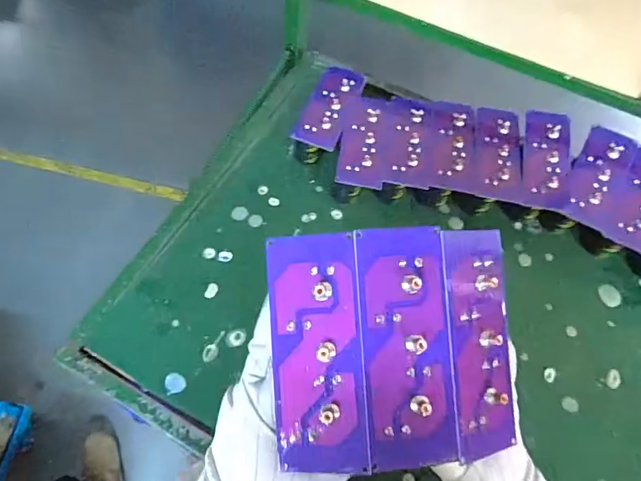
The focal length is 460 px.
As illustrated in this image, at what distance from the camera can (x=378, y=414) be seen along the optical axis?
0.265 meters

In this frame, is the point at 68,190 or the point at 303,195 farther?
the point at 68,190

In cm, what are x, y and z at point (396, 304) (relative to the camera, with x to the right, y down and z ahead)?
(4.4, 3.8, 27.3)

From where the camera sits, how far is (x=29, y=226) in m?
1.534

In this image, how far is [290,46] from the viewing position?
707mm

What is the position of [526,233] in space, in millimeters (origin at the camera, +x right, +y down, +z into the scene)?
(255, -9, 586)

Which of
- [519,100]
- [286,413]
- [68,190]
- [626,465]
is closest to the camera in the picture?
[286,413]

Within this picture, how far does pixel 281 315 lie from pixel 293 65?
531 millimetres

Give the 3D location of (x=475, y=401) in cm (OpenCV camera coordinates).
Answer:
(9.5, 9.9, 28.8)

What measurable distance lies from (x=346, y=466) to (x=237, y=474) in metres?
0.068

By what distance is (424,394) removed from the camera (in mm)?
271

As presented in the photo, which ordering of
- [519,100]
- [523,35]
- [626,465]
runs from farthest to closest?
1. [519,100]
2. [523,35]
3. [626,465]

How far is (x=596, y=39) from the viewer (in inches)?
19.30

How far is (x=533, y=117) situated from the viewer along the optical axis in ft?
1.951

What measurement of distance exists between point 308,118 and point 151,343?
328 mm

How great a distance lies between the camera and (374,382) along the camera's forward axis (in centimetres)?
26.6

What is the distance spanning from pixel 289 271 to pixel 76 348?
1.035 feet

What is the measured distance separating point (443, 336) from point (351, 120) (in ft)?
1.211

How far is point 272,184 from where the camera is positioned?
58.9 cm

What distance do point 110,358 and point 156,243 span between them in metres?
0.140

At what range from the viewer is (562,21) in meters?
0.494

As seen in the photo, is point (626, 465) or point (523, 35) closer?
point (626, 465)
